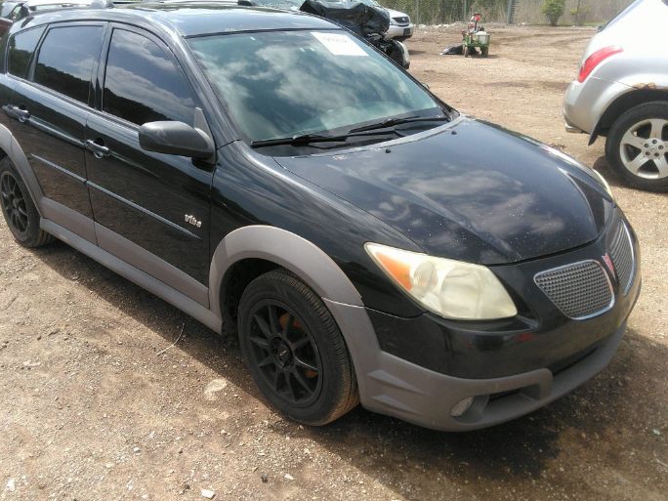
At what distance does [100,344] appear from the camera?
11.7 ft

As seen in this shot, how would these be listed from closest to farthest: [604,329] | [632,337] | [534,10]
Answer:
[604,329]
[632,337]
[534,10]

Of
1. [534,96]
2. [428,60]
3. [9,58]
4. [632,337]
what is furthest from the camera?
[428,60]

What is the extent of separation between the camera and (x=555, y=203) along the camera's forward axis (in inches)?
110

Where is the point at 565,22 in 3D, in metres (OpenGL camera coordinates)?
(10.45, 10.27, -28.89)

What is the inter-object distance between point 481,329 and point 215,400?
1421 mm

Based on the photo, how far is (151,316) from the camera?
12.6 ft

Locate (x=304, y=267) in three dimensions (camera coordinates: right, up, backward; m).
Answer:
(-0.12, -0.07, -2.56)

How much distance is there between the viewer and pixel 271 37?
11.5ft

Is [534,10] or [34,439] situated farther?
[534,10]

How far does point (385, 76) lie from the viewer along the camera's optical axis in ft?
12.2

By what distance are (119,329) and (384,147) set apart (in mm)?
1894

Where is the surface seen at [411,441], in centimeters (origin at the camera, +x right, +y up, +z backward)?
(34, -84, -283)

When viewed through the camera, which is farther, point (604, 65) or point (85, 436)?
point (604, 65)

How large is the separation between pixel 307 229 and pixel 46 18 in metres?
2.97

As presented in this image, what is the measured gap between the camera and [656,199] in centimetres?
564

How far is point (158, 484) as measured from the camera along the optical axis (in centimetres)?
258

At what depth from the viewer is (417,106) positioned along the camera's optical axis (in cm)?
361

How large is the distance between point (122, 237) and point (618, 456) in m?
2.69

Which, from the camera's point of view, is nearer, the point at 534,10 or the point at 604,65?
the point at 604,65

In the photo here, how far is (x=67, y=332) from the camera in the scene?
3675mm

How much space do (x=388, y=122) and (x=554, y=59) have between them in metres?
14.5

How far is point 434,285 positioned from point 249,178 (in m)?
0.98
